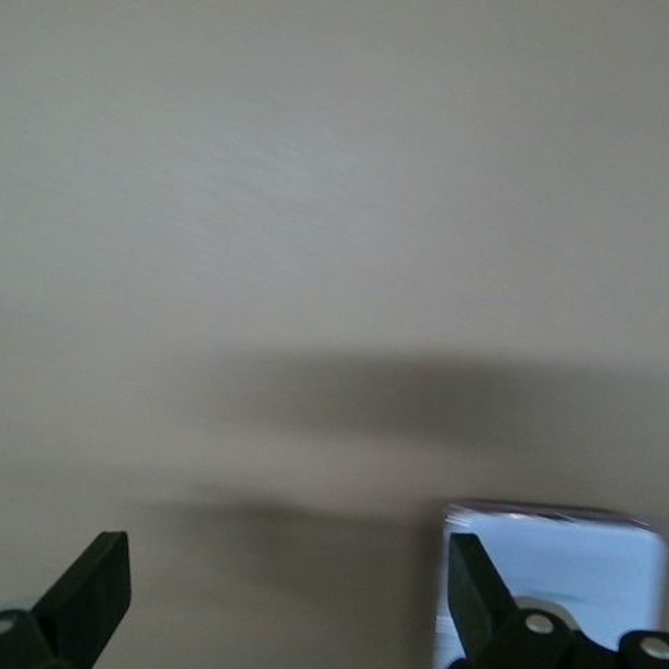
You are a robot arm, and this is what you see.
Question: teleop check: sideways distance from claw to the phone?
Answer: Around 109 millimetres right.

Question: How should the TCP move vertically in its camera image, up or down, to point straight at the phone?
Answer: Nudge it down.

Question: How far forward of the tool tip is the phone, along the tool axis?
Answer: 33 millimetres from the fingertips.

